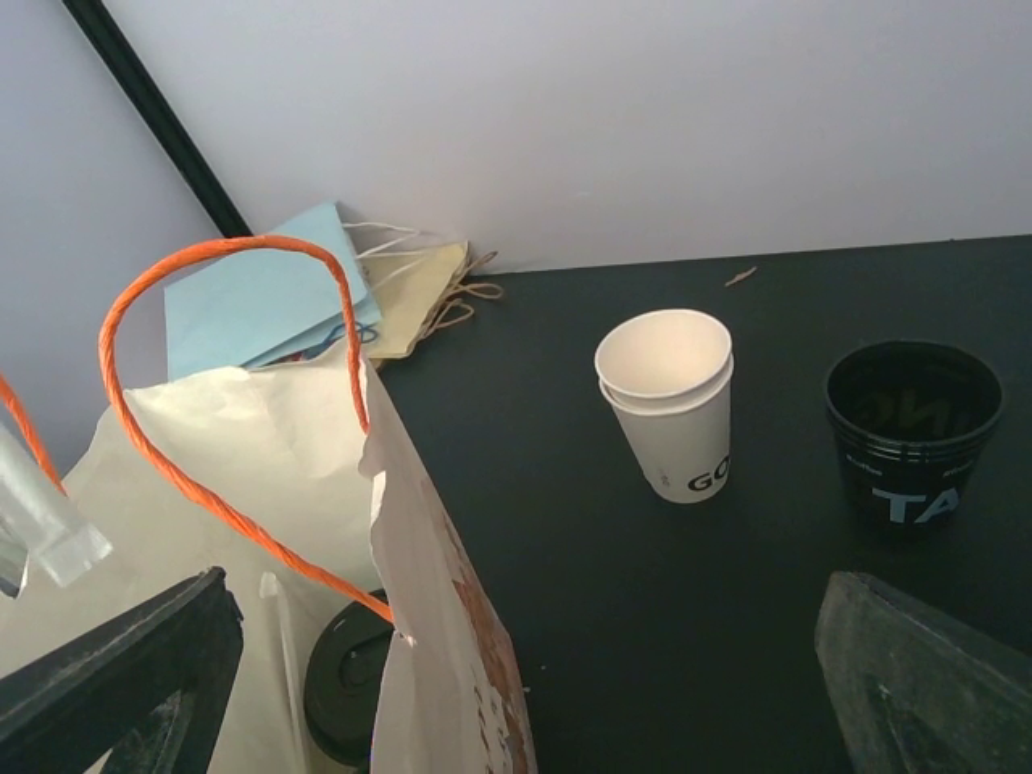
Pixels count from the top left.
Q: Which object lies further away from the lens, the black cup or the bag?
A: The black cup.
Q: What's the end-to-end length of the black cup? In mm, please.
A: 121 mm.
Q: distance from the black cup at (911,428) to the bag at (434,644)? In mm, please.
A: 366 mm.
